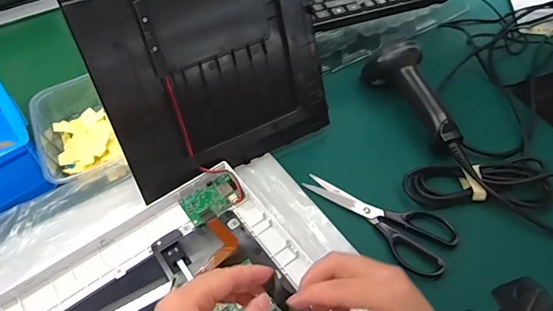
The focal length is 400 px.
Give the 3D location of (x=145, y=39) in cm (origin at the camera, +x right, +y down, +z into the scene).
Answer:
(-12.4, -10.8, 36.7)

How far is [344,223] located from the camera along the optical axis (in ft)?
1.445

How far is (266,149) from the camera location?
487 millimetres

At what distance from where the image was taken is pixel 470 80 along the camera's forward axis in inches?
21.98

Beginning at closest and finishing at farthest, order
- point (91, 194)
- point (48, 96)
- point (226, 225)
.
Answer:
point (226, 225) → point (91, 194) → point (48, 96)

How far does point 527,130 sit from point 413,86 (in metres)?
0.146

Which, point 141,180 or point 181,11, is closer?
point 181,11

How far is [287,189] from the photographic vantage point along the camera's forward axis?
0.458 meters

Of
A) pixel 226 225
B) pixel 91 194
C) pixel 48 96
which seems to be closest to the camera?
pixel 226 225

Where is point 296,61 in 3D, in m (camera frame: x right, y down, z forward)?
(0.022, -0.108, 0.459)

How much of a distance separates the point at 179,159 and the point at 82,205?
0.127 meters

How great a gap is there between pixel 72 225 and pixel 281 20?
12.51 inches

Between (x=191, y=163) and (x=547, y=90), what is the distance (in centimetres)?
46.9

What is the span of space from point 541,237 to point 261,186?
29.1 centimetres

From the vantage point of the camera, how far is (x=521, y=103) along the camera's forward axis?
0.539 m

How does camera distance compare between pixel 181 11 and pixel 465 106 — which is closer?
pixel 181 11

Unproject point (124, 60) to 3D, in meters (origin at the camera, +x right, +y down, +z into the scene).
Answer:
(-0.142, -0.089, 0.365)

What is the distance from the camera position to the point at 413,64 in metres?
0.514

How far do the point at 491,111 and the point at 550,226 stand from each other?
0.157m

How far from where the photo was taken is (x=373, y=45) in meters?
0.619

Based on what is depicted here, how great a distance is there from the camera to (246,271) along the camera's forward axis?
0.267 meters

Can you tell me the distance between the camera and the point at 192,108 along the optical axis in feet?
1.386

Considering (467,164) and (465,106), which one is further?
(465,106)
